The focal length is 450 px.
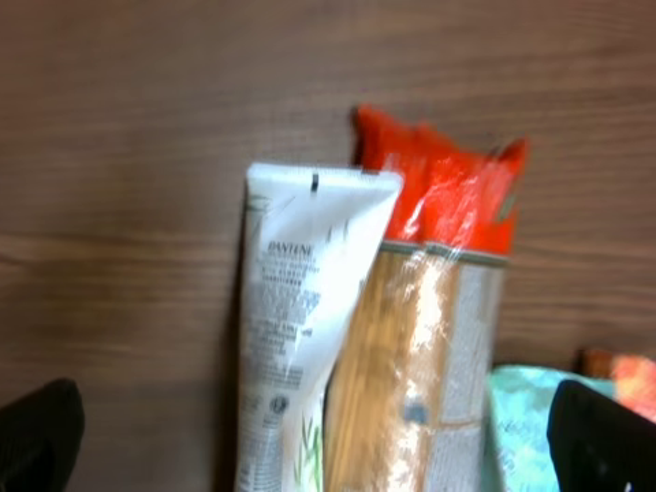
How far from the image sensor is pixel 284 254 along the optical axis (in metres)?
0.193

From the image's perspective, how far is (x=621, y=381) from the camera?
25.2 centimetres

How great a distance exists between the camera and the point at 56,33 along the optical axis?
0.645ft

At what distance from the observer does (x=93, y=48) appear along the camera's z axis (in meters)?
0.201

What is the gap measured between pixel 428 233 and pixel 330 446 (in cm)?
11.1

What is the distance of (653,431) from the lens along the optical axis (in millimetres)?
69

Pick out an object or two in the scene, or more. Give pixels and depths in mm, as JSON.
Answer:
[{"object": "tube", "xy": [299, 315], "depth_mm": 185}, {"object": "pasta pack", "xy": [429, 340], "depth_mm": 207}]

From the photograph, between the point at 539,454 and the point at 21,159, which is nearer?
the point at 21,159

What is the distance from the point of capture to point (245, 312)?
0.645ft

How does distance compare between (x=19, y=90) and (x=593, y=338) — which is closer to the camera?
(x=19, y=90)

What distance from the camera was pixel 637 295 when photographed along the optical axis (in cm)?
28.7

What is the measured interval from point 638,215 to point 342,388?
0.221 metres

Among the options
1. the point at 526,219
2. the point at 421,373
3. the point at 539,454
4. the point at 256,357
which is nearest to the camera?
the point at 256,357

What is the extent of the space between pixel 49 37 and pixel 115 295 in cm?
12.3

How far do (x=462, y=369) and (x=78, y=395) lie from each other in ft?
0.558

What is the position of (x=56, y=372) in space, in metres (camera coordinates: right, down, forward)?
(-0.127, 0.059, 0.201)

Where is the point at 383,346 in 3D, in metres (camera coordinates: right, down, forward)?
(0.025, 0.047, 0.207)

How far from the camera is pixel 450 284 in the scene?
208 mm
